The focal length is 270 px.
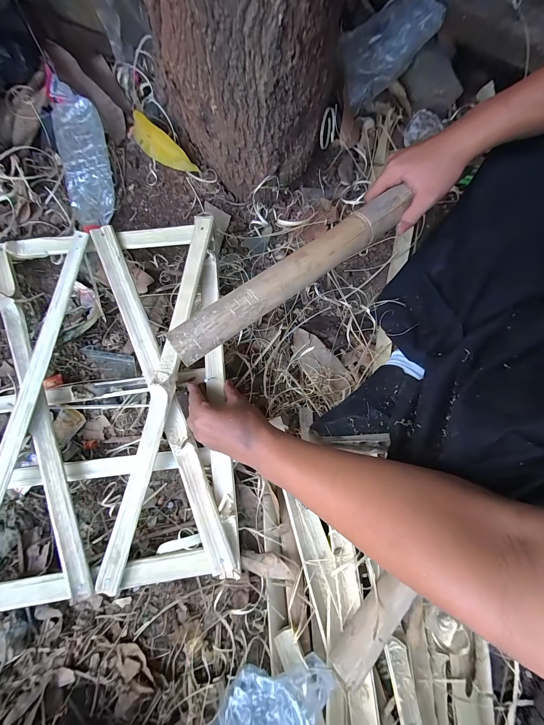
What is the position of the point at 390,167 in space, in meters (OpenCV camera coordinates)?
(0.147, -0.242, 0.336)

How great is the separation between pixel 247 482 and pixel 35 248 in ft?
1.587

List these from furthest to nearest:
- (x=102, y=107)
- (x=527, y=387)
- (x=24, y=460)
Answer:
(x=102, y=107) > (x=24, y=460) > (x=527, y=387)

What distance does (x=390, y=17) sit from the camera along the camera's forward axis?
472 mm

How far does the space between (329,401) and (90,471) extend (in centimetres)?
35.2

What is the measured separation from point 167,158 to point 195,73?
159mm

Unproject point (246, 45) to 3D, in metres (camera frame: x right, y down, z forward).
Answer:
(-0.026, -0.317, 0.271)

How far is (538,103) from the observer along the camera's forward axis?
0.276 meters

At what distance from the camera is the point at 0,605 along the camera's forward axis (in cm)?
32.1

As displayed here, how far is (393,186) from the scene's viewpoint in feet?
1.142

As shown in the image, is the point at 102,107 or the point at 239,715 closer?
the point at 239,715

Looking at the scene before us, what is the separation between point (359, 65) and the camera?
0.512 metres

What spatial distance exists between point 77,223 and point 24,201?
0.091m

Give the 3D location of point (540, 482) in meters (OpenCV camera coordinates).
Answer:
(0.212, 0.095, 0.214)

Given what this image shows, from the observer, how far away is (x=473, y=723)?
0.329m

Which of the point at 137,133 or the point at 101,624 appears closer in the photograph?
the point at 101,624

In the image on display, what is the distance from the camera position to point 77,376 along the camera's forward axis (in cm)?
41.2

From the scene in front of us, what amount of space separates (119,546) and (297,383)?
0.310 m

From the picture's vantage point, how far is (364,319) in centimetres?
44.2

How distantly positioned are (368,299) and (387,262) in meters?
0.069

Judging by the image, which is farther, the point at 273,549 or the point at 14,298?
the point at 14,298

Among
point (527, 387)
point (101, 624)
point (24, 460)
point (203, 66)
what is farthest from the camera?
point (24, 460)

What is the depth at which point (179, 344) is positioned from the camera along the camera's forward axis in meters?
0.286
